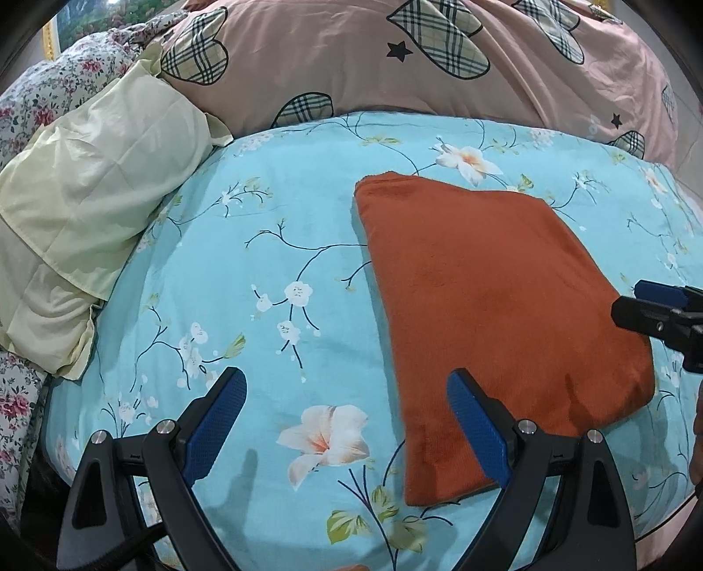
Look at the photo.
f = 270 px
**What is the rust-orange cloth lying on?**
The light blue floral fabric

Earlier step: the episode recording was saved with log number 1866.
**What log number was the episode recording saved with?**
1866

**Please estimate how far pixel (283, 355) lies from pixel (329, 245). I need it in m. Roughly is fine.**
0.13 metres

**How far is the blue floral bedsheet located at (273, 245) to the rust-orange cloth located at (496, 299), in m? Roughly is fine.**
0.24 metres

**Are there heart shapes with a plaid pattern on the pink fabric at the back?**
Yes

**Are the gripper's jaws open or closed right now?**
Open

